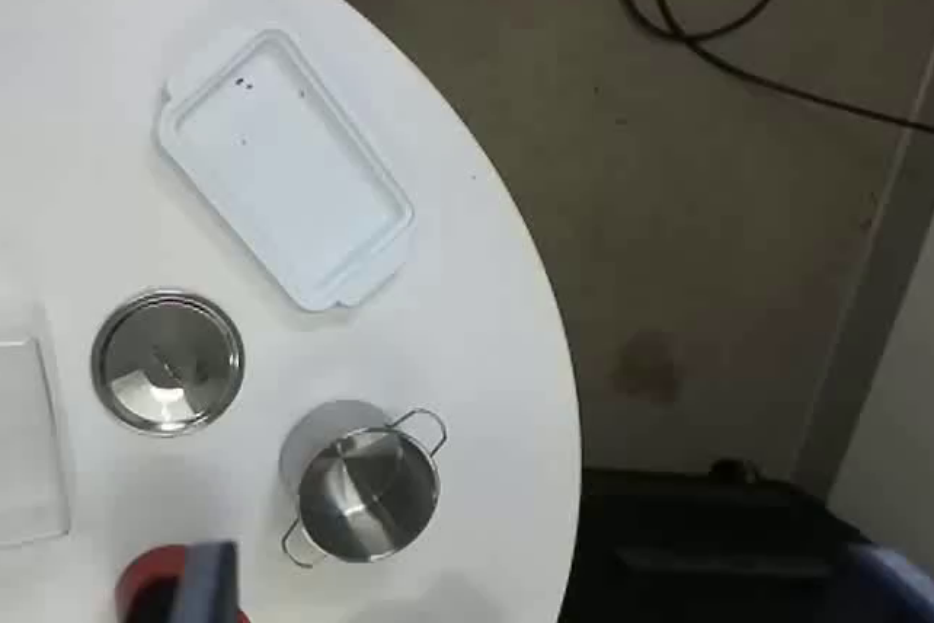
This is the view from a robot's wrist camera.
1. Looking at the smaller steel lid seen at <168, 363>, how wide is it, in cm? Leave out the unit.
9.6
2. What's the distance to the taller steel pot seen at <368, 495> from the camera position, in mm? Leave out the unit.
667
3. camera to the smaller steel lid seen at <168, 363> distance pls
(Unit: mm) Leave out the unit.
674
